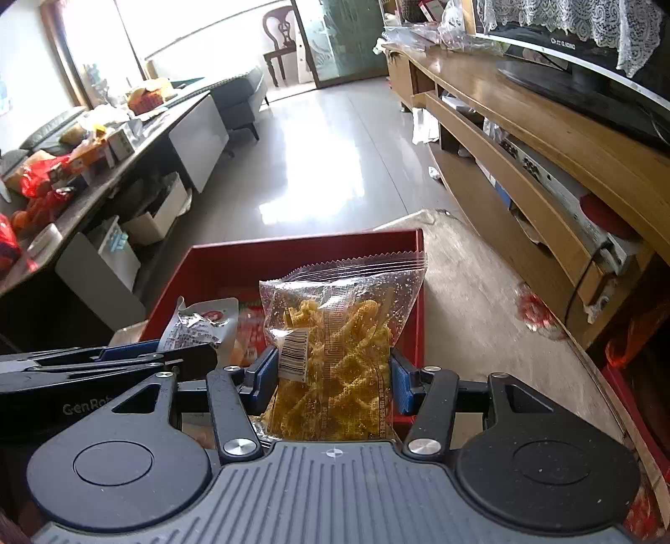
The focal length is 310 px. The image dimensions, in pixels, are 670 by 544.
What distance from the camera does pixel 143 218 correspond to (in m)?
0.757

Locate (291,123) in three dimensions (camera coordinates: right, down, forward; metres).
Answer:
(-0.254, -0.948, 1.668)

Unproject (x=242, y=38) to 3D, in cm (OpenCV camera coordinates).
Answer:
(-101.9, -271.2, 256.6)

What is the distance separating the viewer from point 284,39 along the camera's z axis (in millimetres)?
2662

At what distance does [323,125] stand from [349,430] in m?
1.670

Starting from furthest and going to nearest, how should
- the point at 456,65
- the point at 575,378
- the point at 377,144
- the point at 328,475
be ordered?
the point at 377,144, the point at 456,65, the point at 575,378, the point at 328,475

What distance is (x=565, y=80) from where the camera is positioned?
1.421ft

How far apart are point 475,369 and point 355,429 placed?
0.185m

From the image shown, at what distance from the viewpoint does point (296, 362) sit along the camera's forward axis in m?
0.123

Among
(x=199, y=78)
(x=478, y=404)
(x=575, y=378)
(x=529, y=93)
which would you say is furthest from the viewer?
(x=199, y=78)

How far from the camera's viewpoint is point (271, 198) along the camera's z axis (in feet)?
3.571

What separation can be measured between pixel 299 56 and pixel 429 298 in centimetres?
298.9

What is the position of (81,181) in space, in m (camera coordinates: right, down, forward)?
(-0.751, -0.303, 0.663)

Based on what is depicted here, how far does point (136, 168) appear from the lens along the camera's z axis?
821 mm

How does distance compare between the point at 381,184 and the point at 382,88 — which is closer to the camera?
the point at 381,184

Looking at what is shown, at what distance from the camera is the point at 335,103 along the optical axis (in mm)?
1774

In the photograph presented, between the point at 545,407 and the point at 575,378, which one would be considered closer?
the point at 545,407

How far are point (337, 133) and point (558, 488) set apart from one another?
155.2cm

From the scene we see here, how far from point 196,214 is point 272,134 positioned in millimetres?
732

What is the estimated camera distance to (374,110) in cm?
153.3

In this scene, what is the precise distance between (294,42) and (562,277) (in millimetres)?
3474

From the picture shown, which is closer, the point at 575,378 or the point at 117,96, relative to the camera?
the point at 575,378

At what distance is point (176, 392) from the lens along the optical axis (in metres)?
0.081
